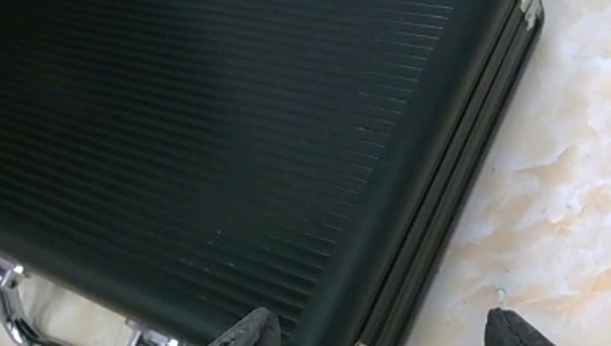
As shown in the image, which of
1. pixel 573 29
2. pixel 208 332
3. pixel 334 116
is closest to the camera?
pixel 208 332

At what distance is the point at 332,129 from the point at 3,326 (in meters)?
0.21

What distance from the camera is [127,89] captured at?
0.31 meters

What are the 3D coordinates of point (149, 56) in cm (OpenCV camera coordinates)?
(-6.7, -5.1, 31.9)

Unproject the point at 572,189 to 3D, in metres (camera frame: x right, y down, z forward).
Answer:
(0.113, 0.007, 0.279)

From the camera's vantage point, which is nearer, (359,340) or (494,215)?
(359,340)

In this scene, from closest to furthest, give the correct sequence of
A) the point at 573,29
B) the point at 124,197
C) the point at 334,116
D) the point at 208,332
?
the point at 208,332, the point at 334,116, the point at 124,197, the point at 573,29

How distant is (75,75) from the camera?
332 millimetres

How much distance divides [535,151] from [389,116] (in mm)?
87

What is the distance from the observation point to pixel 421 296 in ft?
0.89

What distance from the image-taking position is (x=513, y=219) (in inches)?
11.16

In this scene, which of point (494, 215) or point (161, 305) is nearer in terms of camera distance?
point (161, 305)

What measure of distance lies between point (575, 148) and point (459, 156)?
6.0cm

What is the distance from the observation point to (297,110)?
26.5 cm

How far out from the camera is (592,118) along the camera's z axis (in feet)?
0.95

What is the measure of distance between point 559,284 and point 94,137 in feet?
0.66

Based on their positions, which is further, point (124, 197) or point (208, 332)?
point (124, 197)

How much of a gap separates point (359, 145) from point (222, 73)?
0.257 ft

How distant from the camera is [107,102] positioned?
0.31 metres

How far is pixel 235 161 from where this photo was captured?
0.869 ft

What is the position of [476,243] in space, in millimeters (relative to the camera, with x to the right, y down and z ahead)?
(74, 30, 286)

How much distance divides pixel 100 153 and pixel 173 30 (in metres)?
0.07

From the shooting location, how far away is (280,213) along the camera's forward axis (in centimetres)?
24.2
